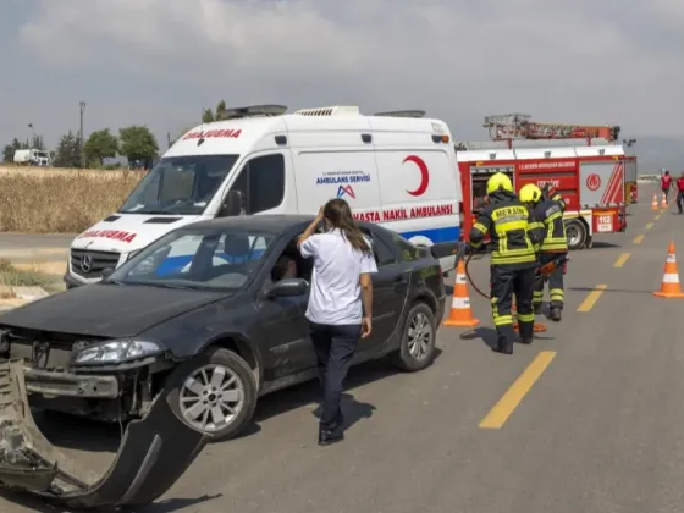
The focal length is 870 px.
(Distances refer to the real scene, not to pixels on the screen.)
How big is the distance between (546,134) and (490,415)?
86.5 feet

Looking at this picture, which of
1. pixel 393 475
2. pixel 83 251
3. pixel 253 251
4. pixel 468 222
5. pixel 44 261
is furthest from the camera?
pixel 468 222

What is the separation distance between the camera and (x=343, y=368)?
5.85m

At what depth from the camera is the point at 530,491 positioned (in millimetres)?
4927

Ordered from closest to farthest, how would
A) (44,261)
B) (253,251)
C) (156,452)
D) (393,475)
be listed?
(156,452) → (393,475) → (253,251) → (44,261)

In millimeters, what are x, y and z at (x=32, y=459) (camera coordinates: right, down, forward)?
(-1760, 1156, 4874)

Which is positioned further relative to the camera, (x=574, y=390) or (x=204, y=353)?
(x=574, y=390)

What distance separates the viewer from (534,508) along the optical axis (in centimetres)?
468

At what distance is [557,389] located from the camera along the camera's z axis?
7351 mm

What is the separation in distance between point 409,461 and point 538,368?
121 inches

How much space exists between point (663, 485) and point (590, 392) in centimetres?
220

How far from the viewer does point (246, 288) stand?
627cm

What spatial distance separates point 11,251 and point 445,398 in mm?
15280

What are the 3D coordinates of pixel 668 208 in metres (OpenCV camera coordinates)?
(15.72, -2.32, 42.44)

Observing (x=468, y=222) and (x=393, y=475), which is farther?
(x=468, y=222)

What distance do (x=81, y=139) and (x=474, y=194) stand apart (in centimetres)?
5683

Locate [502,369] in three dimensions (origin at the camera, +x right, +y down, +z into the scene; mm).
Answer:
(1493, 1052, 8149)

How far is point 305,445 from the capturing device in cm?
582

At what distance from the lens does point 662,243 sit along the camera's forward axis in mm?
22547

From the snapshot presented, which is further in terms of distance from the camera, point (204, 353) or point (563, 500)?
point (204, 353)

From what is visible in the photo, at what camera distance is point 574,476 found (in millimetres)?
5165

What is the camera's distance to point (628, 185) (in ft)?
81.1

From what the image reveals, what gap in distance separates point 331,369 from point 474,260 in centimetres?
1386
